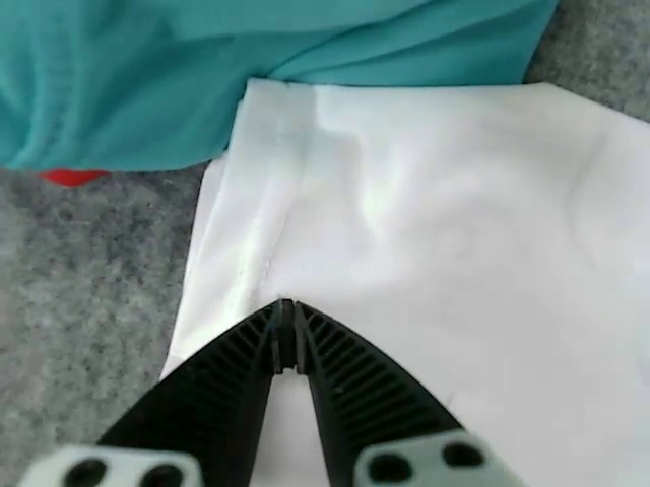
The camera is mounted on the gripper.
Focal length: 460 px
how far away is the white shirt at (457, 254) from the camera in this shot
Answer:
129 mm.
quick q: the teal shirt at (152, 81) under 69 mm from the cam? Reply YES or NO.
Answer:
NO.
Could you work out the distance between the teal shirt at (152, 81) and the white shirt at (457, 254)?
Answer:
92 mm.
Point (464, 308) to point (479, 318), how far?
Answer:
5 mm.
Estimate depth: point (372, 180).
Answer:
128 mm.
